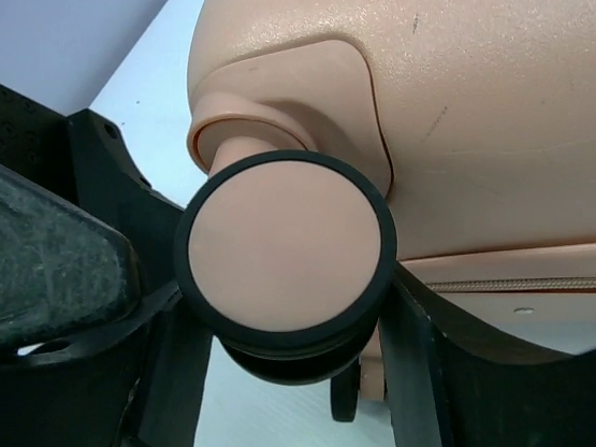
- In the real world, how wide is the wheel at x=285, y=241?
A: 5.6 cm
B: 11.1 cm
C: 21.7 cm
- A: 5.6 cm
- For the wheel at x=285, y=241 and the zipper track at x=454, y=288, whose distance to the camera is larger?
A: the wheel
B: the zipper track
- B: the zipper track
